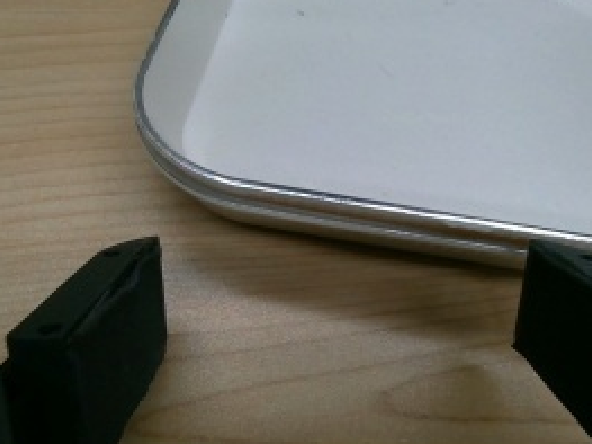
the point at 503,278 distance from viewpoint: 12.0 cm
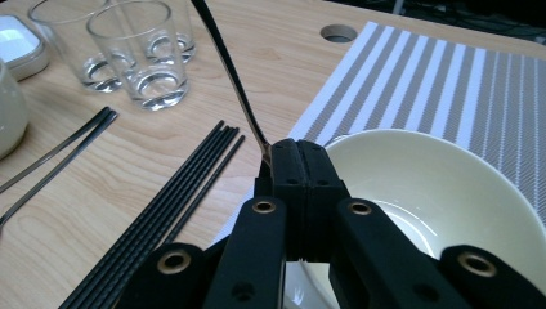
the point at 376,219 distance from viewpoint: 6.9 cm
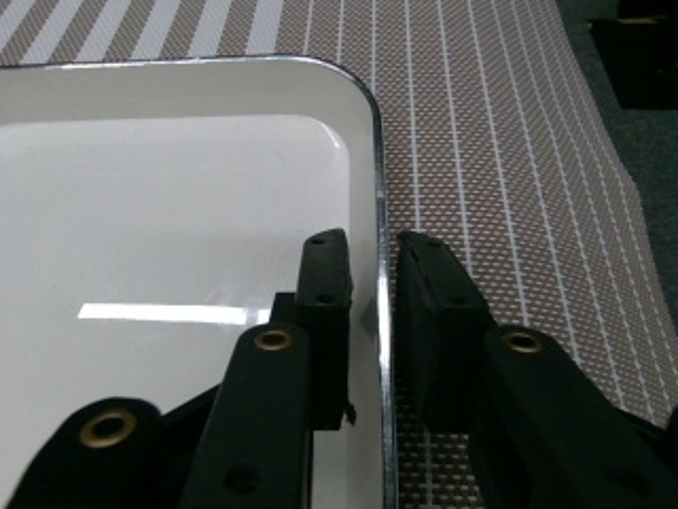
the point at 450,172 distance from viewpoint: 13.9 cm
